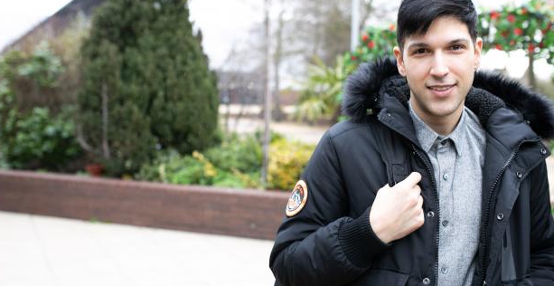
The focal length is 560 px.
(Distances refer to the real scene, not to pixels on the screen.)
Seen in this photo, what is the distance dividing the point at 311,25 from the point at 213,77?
20.5 metres

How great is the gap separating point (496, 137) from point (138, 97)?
22.5 feet

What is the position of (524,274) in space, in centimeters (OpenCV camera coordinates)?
(71, 38, 158)

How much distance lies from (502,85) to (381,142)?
0.60m

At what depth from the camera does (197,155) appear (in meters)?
8.18

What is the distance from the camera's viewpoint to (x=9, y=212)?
8267 mm

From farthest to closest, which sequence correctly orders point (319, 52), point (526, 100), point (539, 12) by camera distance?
point (319, 52), point (539, 12), point (526, 100)

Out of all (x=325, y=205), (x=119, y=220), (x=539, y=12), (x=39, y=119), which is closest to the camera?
(x=325, y=205)

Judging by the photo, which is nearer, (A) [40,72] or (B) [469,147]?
(B) [469,147]

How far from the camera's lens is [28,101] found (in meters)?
9.51

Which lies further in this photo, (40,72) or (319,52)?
(319,52)

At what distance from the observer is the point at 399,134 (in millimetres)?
1557

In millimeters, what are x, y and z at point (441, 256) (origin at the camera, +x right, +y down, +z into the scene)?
(449, 310, 1521)

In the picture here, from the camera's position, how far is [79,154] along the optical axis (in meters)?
9.16

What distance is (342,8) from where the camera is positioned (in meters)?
27.8

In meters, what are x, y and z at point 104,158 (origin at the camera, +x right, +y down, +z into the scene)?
(-2.44, 0.22, 8.07)

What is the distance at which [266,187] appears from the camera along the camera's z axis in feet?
23.5

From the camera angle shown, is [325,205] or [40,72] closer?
[325,205]

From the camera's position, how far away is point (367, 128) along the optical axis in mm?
1609

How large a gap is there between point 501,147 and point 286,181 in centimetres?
537

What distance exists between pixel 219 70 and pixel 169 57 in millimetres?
2205

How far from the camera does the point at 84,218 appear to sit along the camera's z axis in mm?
7715

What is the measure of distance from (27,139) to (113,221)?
2.42 m
